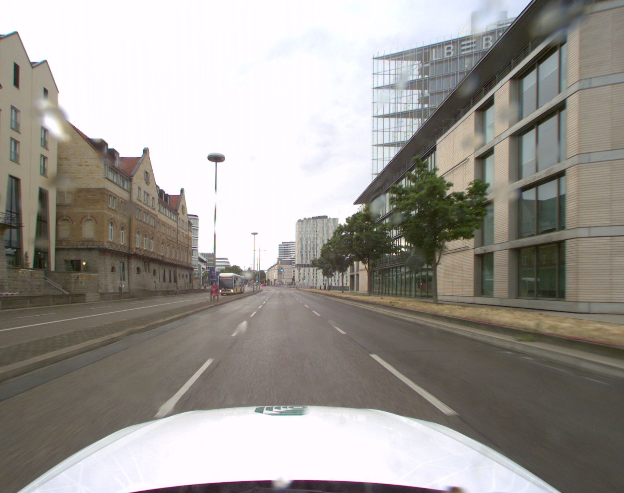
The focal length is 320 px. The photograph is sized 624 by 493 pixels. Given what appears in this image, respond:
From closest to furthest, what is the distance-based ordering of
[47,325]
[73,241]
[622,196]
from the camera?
[47,325] → [622,196] → [73,241]

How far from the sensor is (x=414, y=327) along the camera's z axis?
11680mm

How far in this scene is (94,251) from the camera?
35.1m

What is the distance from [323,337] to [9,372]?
23.4 feet

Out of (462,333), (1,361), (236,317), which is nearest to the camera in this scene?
(1,361)

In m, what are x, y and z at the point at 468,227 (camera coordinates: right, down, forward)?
(8.71, -0.97, 19.82)

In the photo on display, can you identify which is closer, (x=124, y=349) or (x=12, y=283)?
(x=124, y=349)

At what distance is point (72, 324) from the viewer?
11.8m

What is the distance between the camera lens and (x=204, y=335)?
31.3 feet

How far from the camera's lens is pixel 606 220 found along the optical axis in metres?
17.7

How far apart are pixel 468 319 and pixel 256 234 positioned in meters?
59.2

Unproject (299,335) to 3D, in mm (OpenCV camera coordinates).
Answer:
(-427, 2670, 9605)

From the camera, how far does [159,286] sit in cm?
5061

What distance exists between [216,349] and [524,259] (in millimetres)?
23313

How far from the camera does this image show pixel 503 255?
23.3 m

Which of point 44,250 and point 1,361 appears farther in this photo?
point 44,250

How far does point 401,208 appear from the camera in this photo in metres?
19.7

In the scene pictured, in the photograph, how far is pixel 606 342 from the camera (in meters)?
6.56

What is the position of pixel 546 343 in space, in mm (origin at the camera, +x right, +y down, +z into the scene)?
(4960, 2098, 7388)

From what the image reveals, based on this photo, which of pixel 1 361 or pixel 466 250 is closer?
pixel 1 361

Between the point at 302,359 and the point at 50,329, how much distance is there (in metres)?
9.90

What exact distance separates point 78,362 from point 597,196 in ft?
74.1

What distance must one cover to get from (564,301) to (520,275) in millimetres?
3621
